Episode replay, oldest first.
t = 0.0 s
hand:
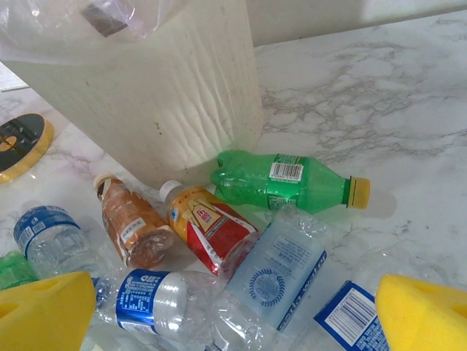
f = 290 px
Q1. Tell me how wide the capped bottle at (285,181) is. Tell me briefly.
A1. The capped bottle at (285,181): about 0.049 meters.

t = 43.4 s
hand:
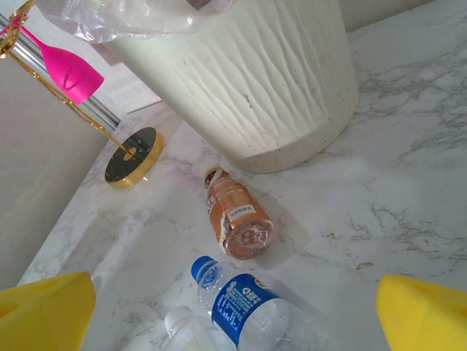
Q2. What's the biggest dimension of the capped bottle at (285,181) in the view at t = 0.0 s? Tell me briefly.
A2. Looks like 0.158 meters.

